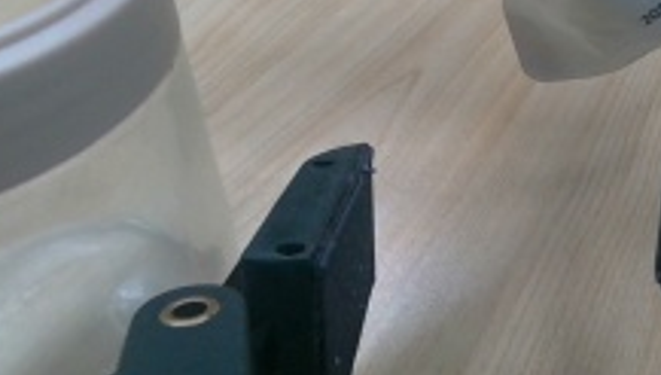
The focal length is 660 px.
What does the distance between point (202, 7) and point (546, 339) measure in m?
0.205

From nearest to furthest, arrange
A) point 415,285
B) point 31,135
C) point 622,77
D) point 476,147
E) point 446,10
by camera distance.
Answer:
point 31,135 < point 415,285 < point 476,147 < point 622,77 < point 446,10

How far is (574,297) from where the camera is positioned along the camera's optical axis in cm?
16.2

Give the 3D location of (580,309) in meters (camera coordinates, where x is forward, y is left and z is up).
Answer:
(0.159, -0.062, -0.031)

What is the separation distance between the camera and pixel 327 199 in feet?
0.283

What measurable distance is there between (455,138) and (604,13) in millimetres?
84

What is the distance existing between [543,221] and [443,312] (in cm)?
4.3

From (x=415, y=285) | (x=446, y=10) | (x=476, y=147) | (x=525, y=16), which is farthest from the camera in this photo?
(x=446, y=10)

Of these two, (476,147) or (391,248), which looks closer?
(391,248)

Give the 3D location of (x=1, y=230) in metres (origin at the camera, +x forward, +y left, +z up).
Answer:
(0.104, 0.046, -0.006)

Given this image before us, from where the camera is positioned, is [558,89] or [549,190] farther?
[558,89]

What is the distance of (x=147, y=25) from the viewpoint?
10.4 centimetres

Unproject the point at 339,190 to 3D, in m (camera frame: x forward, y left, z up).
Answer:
(0.089, -0.002, 0.000)

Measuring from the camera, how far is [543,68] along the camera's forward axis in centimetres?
15.6

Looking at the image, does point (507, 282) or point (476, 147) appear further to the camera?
point (476, 147)

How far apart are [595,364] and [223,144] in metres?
0.131

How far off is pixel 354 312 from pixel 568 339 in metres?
0.085

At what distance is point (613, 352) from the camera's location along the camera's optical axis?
0.491ft

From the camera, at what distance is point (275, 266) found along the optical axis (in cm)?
7.4

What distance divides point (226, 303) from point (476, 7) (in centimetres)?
23.3

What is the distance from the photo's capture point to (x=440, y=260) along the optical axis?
176 mm

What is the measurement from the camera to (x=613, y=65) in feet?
0.491

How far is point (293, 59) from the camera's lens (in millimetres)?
255
